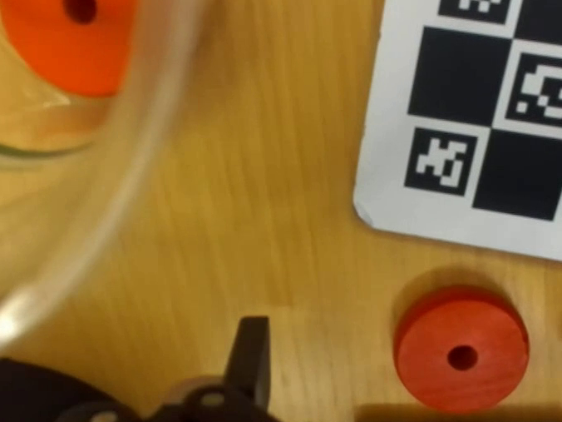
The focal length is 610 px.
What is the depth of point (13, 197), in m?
0.166
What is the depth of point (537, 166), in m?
0.146
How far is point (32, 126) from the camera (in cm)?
15.9
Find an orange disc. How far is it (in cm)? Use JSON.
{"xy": [460, 333], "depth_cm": 16.3}
